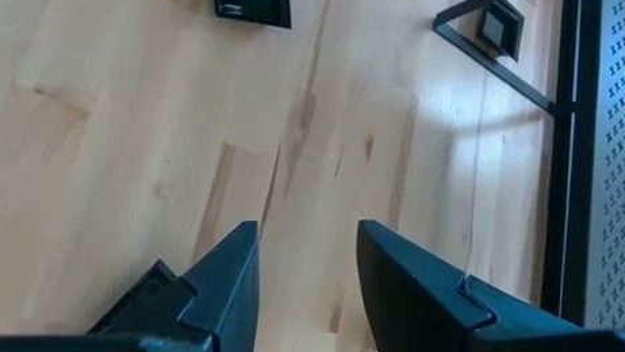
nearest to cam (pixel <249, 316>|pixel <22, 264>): pixel <249, 316>
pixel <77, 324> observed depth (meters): 0.24
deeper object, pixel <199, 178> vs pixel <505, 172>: pixel <505, 172>
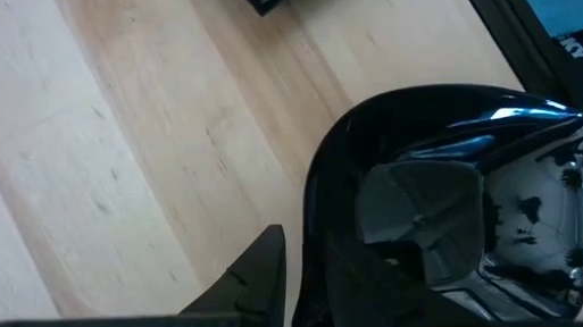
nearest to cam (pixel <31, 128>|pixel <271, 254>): pixel <271, 254>
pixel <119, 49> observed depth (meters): 0.13
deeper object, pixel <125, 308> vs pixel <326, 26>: pixel <326, 26>
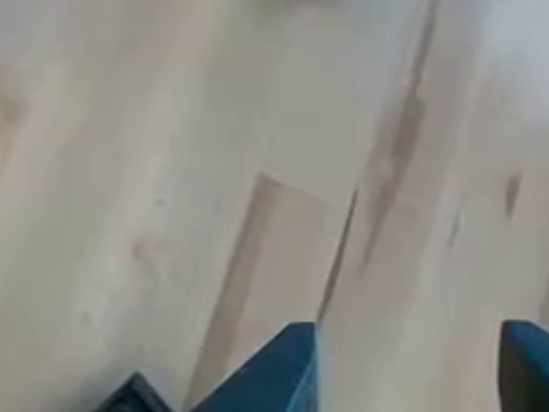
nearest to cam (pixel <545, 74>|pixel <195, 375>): pixel <195, 375>
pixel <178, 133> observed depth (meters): 0.30
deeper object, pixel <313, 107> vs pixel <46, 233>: pixel <313, 107>
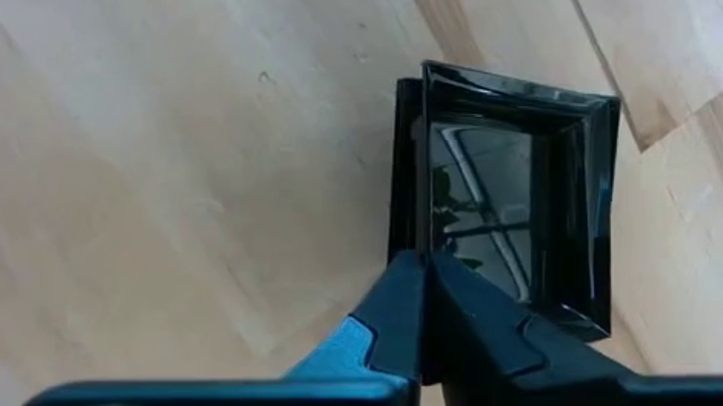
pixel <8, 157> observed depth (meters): 0.12
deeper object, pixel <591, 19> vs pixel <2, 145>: pixel <591, 19>
